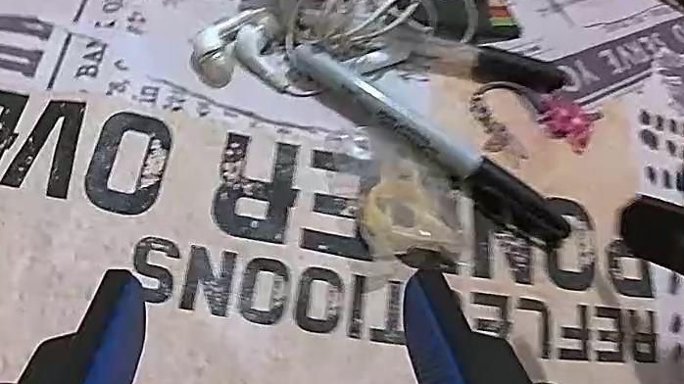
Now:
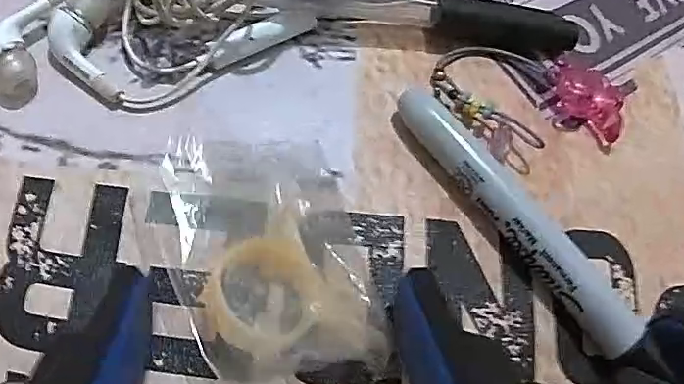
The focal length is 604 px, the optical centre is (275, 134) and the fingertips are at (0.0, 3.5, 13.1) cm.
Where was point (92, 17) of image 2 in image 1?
[267, 33]
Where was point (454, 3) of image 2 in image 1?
[488, 52]
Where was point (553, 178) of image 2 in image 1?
[541, 166]
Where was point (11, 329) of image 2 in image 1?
[227, 225]
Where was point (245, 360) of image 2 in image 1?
[372, 250]
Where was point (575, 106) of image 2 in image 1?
[561, 124]
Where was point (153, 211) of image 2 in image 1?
[314, 160]
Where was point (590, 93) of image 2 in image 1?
[570, 117]
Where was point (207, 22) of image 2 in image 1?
[344, 47]
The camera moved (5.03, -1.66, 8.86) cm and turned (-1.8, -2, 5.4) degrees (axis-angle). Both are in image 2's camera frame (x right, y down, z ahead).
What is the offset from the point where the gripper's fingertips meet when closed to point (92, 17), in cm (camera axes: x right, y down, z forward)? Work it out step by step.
Same point in image 1: (267, 33)
Lens distortion: small
With the camera's turn undone = (267, 33) rotated by (1.8, 2, -5.4) degrees = (278, 14)
Shift in x = 278 - 92 = 186 px
Pixels from centre = 278 - 275 = 3 px
Depth = (focal length × move right - pixels from centre × move ahead) / shift = (604 × 5.03 - 3 × 8.86) / 186 = (3038.12 - 26.58) / 186 = 3011.54 / 186 = 16.2 cm
Right of the camera ≈ -5.1 cm
Down from the camera ≈ -3.3 cm
Offset = (right, down, depth) - fingertips = (-5.1, -3.3, 16.2) - (0.0, 3.5, 13.1) = (-5.1, -6.8, 3.1) cm
Is that point where the fingertips would close? no
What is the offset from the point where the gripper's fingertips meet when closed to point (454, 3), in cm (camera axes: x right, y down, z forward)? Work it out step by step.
Same point in image 1: (488, 52)
Lens distortion: too large to triangulate
Depth by eye ≈ 15.9 cm
Right of the camera ≈ 4.9 cm
Down from the camera ≈ -3.6 cm
Offset = (right, down, depth) - fingertips = (4.9, -3.6, 15.9) - (0.0, 3.5, 13.1) = (4.9, -7.1, 2.8) cm
Is that point where the fingertips would close? no
